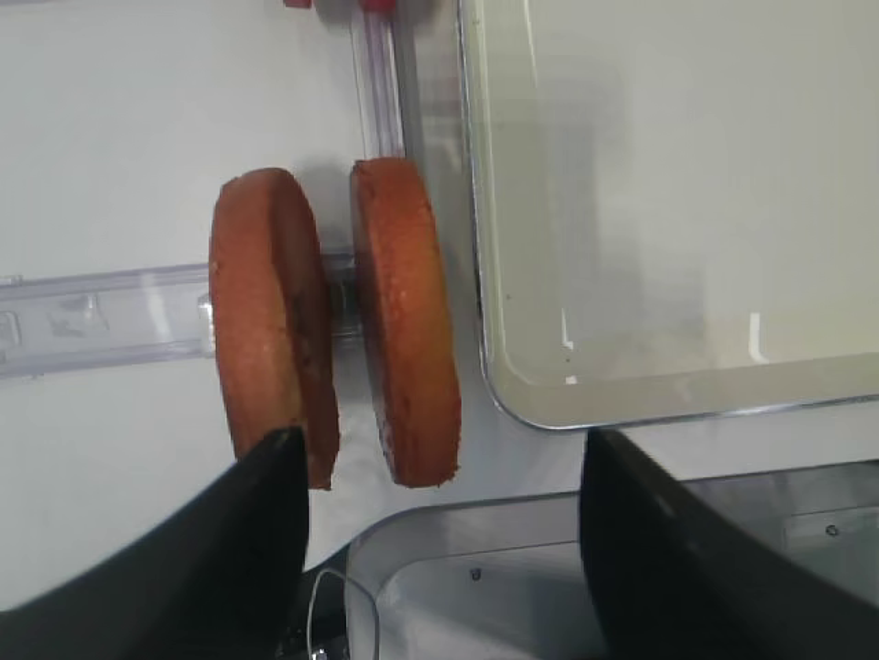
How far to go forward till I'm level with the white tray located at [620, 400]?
12.0 cm.
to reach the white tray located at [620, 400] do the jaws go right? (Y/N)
Y.
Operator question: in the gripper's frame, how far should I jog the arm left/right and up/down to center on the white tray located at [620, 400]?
Right: 6.8 cm / down: 5.9 cm.
